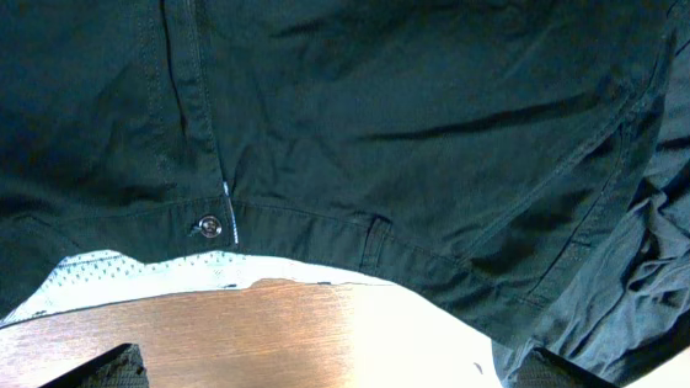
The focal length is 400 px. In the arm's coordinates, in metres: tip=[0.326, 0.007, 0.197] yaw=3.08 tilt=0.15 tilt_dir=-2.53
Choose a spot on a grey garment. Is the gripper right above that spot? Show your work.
Grey garment: at (642, 302)
Spot straight below the gripper: (299, 178)
Error right in the image ≈ 0.297 m
Error up in the image ≈ -0.118 m
Image right, in the arm's axes = (cos(yaw), sin(yaw)) = (cos(3.08), sin(3.08)) = (-0.998, 0.062)
Image up, in the arm's axes = (-sin(yaw), cos(yaw)) = (-0.062, -0.998)
Move = error right × image right + error up × image up = 0.297 × (-0.998, 0.062) + (-0.118) × (-0.062, -0.998) = (-0.289, 0.136) m
Target = tip + move = (0.326, 0.007) + (-0.289, 0.136) = (0.037, 0.143) m
Length of the move = √((-0.289)² + 0.136²) = 0.319 m
Lined up (within 0.02 m)? 0.319 ≥ 0.02, so no
